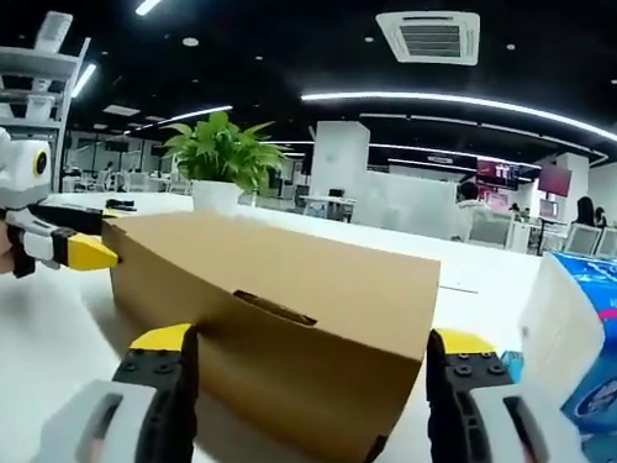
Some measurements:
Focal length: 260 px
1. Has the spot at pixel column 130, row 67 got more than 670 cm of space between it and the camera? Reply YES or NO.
NO
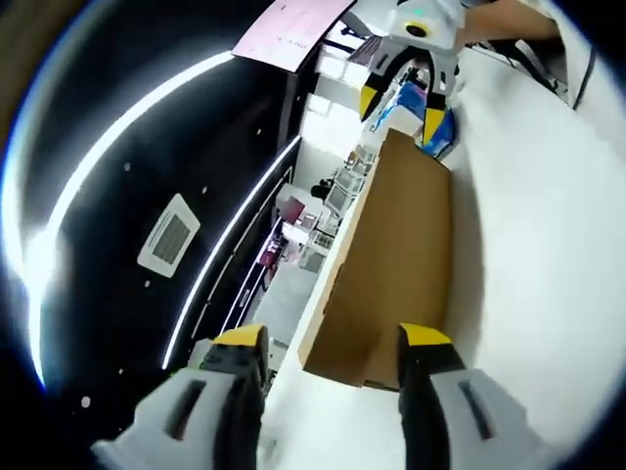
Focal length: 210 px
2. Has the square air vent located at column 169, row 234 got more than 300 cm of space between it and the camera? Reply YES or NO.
NO
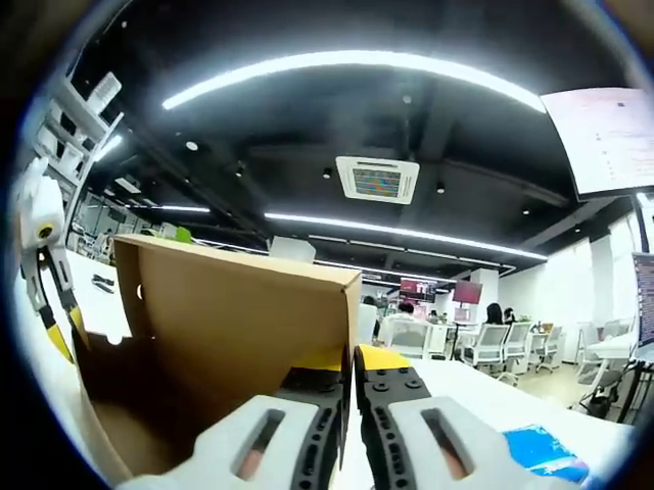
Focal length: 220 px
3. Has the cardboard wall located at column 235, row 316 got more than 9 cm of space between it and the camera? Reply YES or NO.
YES
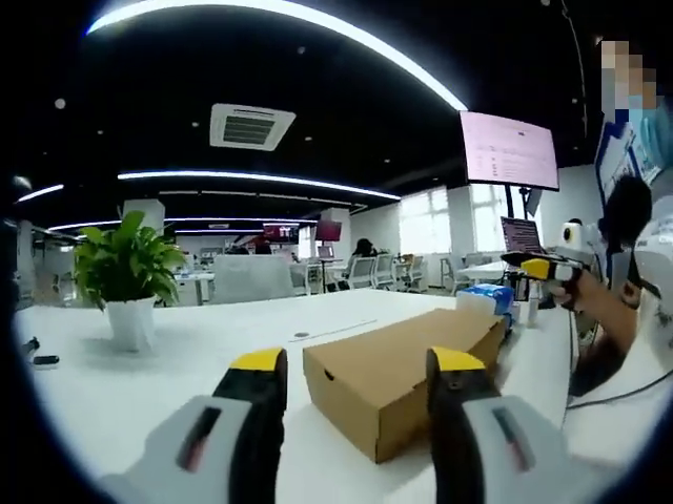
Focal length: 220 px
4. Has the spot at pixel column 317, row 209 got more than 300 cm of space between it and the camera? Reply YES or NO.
YES
